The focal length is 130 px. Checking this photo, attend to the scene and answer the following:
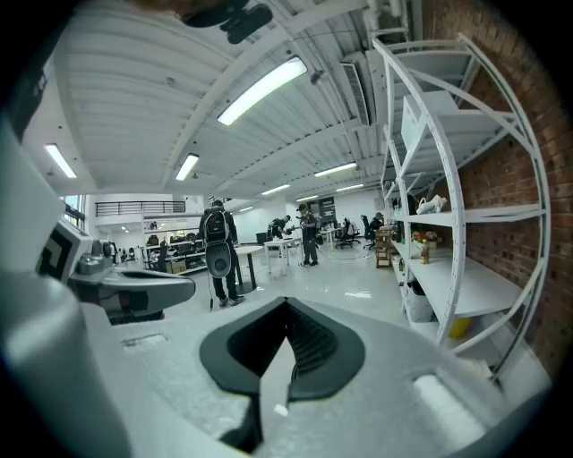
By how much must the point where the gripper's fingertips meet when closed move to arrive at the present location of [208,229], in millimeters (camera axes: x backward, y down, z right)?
(-1473, -56, -1016)

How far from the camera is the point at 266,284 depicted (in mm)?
2515

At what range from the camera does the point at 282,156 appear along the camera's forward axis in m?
2.886

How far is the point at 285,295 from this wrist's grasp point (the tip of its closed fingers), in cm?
212.6

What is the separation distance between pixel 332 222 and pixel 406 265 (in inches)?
166.09

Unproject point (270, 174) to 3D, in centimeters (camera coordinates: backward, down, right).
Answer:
(-425.5, -181.0, -57.7)

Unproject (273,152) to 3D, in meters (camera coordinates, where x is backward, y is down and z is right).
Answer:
(-2.963, -1.846, -0.354)

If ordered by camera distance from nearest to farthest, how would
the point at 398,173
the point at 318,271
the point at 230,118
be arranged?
the point at 398,173
the point at 230,118
the point at 318,271

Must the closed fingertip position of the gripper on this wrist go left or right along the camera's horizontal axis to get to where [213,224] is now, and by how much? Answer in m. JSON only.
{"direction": "left", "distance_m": 0.957}

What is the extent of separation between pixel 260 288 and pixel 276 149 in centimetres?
298.8

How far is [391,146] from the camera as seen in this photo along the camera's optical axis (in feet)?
3.405

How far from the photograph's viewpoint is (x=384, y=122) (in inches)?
63.10

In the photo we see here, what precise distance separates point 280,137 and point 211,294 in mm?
3318

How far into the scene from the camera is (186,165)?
2110 millimetres

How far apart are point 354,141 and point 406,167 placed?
2678 millimetres

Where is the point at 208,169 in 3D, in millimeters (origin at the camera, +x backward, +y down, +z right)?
(-3118, -1604, -2132)

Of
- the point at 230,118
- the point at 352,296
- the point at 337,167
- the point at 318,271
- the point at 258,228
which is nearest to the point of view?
the point at 230,118

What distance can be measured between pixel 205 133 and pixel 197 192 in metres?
2.685

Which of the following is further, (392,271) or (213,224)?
(392,271)

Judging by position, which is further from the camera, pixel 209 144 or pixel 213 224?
pixel 209 144

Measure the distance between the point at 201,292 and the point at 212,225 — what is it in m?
1.552

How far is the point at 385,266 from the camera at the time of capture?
2399mm

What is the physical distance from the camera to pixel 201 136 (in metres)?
1.910

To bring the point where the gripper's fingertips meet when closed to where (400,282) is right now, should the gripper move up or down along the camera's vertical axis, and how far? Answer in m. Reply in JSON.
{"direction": "down", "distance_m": 0.613}

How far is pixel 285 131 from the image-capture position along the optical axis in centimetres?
229.9

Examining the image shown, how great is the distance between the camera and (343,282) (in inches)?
85.14
